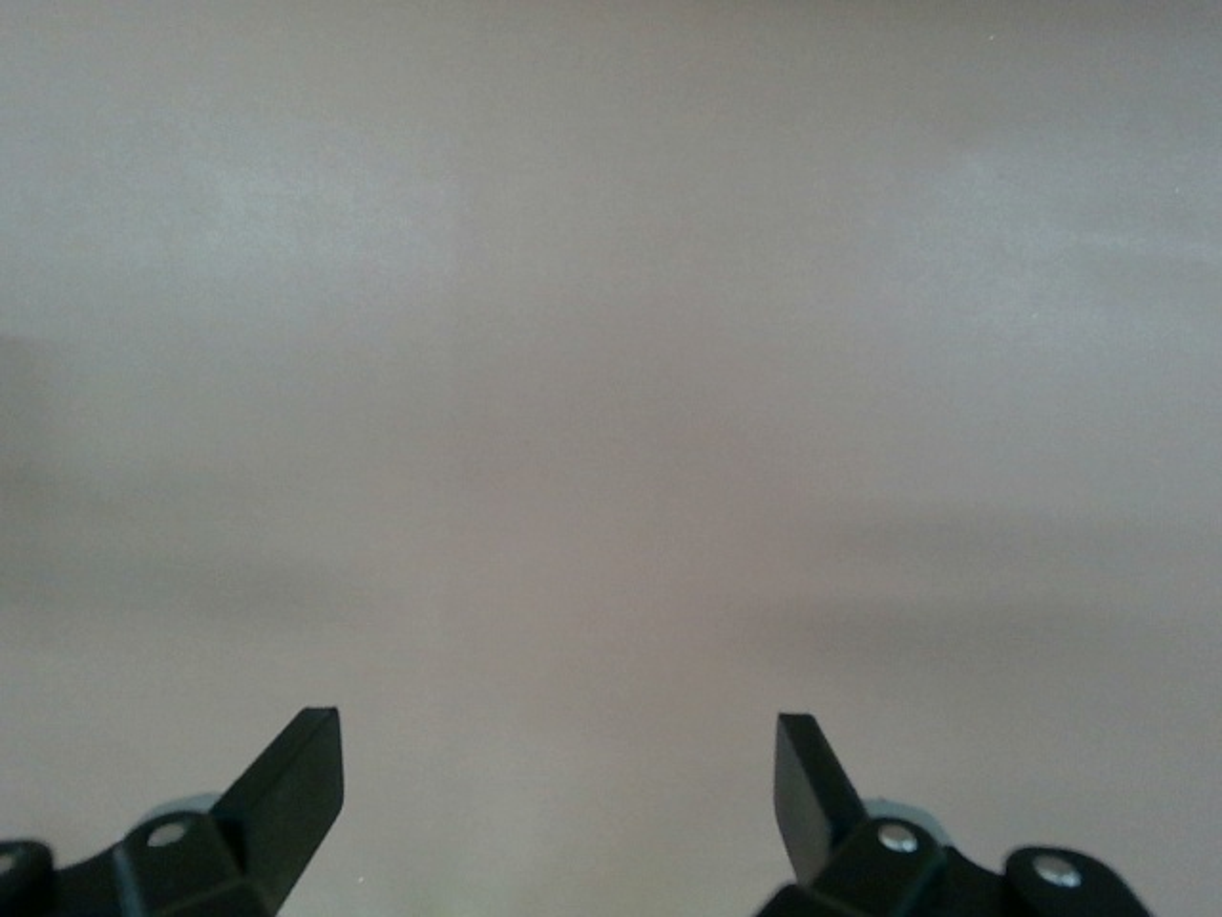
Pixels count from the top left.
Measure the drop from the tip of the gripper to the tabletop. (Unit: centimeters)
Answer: 40.1
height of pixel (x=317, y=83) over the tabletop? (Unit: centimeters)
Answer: 0.0
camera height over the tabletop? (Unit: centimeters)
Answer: 55.2
